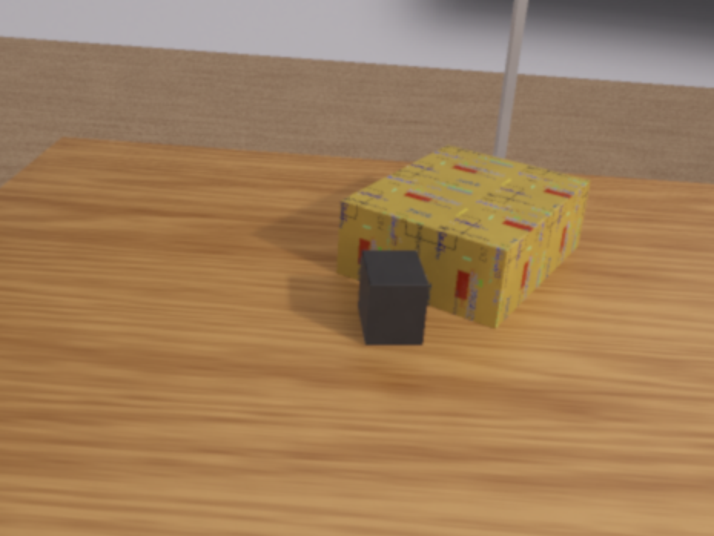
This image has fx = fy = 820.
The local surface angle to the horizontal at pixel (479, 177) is 0 degrees.
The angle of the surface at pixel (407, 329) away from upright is 0 degrees.
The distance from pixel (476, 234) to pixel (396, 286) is 7.8 cm.
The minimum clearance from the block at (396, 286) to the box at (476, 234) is 1.0 cm.
